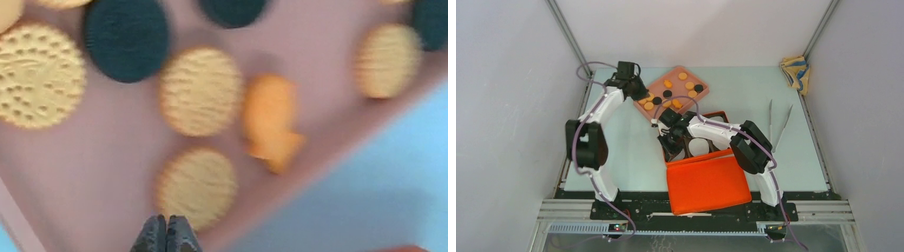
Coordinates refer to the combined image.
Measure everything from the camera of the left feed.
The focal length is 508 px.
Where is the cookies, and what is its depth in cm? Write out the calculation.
Position in the image: (200, 90)
Edges: (201, 47), (201, 135)
Apparent span = 135 - 47 = 88 px
Physical span ~ 4.6 cm
Depth = focal length * physical span / apparent span = 508 * 4.6 / 88 = 26.6 cm
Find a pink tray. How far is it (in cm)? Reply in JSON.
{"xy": [59, 175], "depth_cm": 25.2}
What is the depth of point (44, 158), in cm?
24.7
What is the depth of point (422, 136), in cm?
40.3
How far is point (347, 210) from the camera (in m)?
0.383
